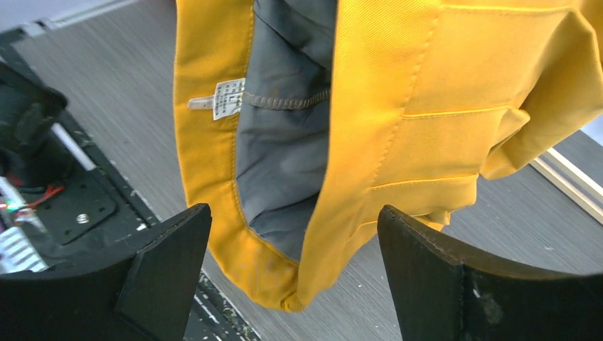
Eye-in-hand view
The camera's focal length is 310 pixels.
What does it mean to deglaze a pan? Loosening browned bits with liquid
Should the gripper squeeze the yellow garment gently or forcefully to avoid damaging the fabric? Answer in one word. Gently
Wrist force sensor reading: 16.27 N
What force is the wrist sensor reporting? The wrist sensor is reporting 16.27 N.
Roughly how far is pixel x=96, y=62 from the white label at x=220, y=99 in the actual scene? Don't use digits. forty-one centimetres
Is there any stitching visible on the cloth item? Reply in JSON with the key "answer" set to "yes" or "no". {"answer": "yes"}
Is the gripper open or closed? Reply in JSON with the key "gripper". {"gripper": "open"}
